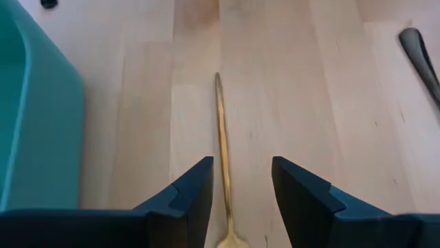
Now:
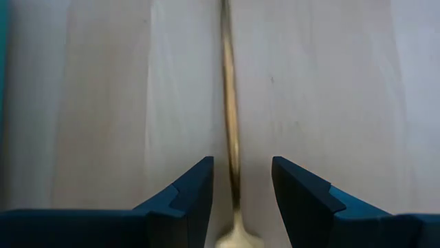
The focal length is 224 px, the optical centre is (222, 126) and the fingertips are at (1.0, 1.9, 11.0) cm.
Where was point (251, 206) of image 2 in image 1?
[241, 219]
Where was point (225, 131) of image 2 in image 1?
[220, 165]
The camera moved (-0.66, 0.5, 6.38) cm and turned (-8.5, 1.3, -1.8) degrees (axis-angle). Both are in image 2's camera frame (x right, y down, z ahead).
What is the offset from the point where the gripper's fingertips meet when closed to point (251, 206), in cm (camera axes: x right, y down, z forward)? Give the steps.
In image 1: (241, 219)
Lens distortion: small
Corrected for the turn = (241, 219) rotated by (8.5, -1.3, 1.8) degrees = (233, 182)
Disparity in y = 182 - 206 = -24 px
Pixels from centre = 182 - 126 = 56 px
Depth = (focal length × move down - pixels from centre × move ahead) / disparity = (224 × 0.5 - 56 × 6.38) / (-24) = (112 - 357.28) / (-24) = -245.28 / (-24) = 10.2 cm
Right of the camera = (x - centre x) × depth / focal length = (251 - 222) × 10.2 / 224 = 1.3 cm
Down from the camera = (y - centre y) × depth / focal length = (206 - 126) × 10.2 / 224 = 3.6 cm
From the fingertips = (right, down, depth) - fingertips = (1.3, 3.6, 10.2) - (1.0, 1.9, 11.0) = (0.3, 1.7, -0.8) cm
Between the fingers? maybe
